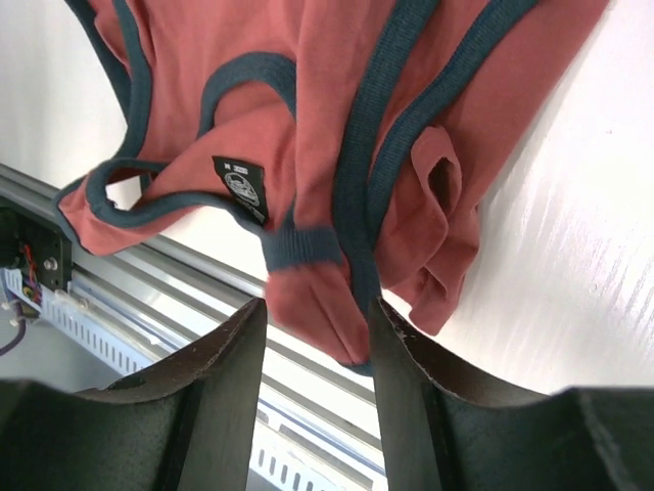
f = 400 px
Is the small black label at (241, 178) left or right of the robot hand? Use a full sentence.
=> Aligning the TCP with the small black label at (241, 178) requires a shift to the left.
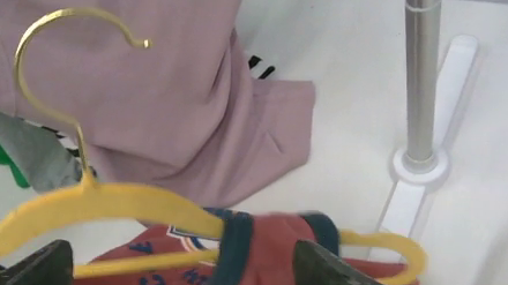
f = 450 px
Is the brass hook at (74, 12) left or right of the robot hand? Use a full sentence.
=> Aligning the TCP with the brass hook at (74, 12) requires a shift to the left.
